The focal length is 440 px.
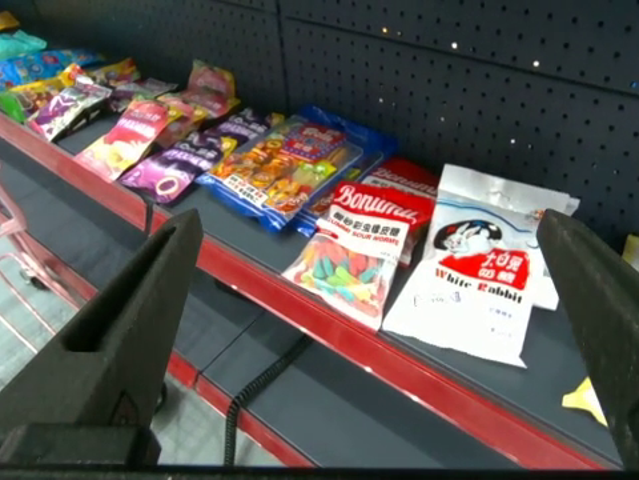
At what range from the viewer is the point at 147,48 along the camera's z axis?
91.7 centimetres

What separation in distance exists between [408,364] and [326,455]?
423mm

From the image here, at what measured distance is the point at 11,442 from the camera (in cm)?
6.5

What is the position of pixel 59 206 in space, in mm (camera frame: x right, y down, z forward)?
(-735, -96, 1278)

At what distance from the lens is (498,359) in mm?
405

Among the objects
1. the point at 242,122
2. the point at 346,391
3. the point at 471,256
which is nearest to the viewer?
the point at 471,256

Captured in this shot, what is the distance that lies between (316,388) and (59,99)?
695 millimetres

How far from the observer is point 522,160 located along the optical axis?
0.550 meters

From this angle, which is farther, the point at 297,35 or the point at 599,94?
the point at 297,35

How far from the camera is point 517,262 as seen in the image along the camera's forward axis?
0.428m

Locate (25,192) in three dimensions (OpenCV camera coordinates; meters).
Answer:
(-0.863, -0.139, 1.334)

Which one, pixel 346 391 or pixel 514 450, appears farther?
pixel 346 391

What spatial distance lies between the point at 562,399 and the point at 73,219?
1.244 metres

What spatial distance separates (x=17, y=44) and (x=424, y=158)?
94.8cm

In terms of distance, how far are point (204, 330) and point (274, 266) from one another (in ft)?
1.662

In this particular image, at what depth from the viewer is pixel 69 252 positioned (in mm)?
1153

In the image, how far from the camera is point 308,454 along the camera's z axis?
2.502 ft

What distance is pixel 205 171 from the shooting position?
64.2 cm

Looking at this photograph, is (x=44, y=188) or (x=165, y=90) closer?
(x=165, y=90)

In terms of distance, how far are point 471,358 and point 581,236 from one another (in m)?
0.335

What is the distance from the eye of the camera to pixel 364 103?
0.652m

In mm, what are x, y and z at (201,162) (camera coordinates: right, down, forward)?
(-172, -114, 657)

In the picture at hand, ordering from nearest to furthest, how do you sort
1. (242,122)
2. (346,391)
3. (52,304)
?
(242,122), (346,391), (52,304)
